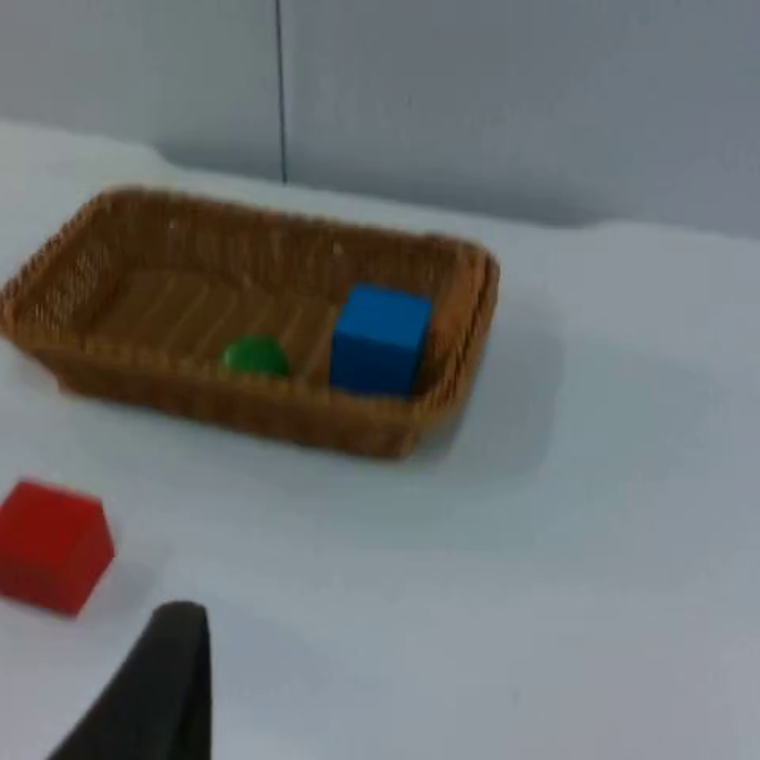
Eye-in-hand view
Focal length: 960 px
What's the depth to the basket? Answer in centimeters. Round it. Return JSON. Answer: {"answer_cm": 55}
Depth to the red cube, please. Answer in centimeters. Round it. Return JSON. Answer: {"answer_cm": 47}
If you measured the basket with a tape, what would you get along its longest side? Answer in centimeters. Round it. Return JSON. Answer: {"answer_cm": 30}
